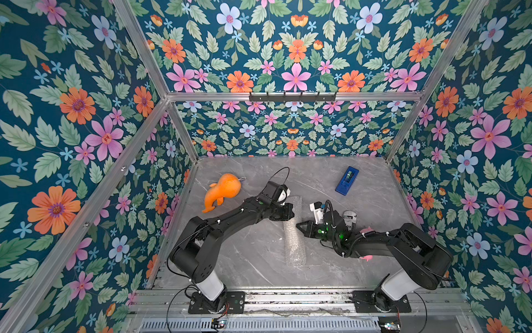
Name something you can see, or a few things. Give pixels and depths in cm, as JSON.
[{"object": "clear bubble wrap sheet", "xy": [295, 250], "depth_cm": 81.4}, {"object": "aluminium front rail", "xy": [143, 302], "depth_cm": 76.8}, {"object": "orange plush toy", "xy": [228, 185], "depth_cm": 99.9}, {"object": "pink alarm clock", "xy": [367, 257], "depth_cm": 84.9}, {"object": "blue tape dispenser box", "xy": [343, 187], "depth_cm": 102.5}, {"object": "american flag can", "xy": [350, 216], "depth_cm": 94.1}]
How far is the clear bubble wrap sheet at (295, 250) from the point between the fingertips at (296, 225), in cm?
10.7
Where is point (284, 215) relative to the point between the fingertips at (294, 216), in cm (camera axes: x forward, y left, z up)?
-8.9, 4.7, 2.1
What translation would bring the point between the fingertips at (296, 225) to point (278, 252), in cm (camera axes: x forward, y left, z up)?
0.1, 7.8, -11.7
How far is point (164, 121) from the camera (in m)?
0.974
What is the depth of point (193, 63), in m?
0.850
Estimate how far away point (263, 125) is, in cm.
109.5
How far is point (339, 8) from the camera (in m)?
0.704
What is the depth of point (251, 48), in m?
0.801
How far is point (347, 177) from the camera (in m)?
1.071
